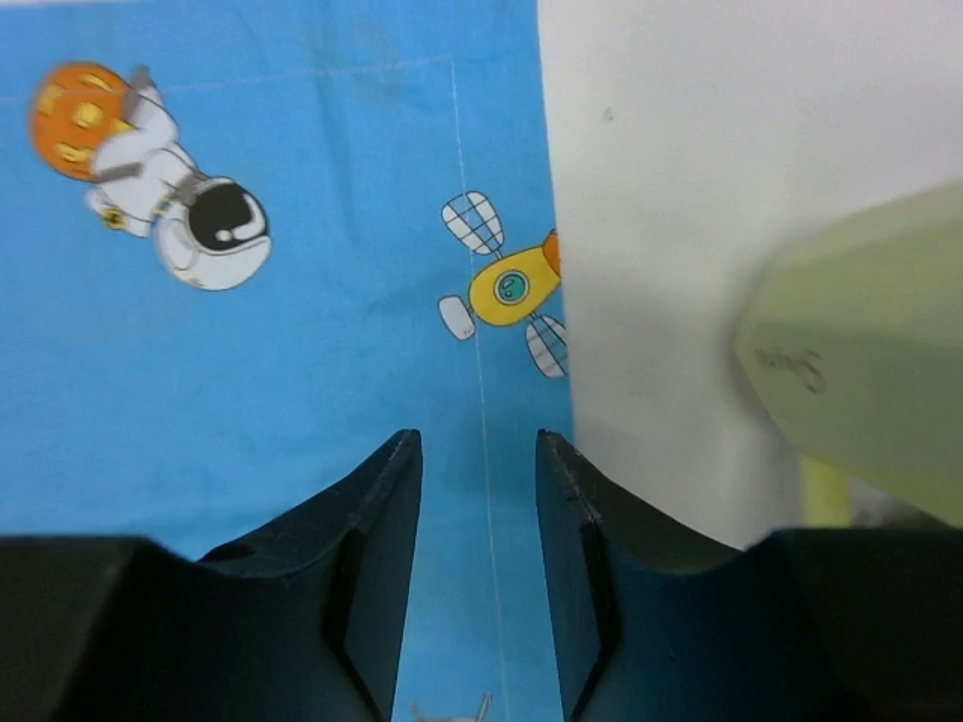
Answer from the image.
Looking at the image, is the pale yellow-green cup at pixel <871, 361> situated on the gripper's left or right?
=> right
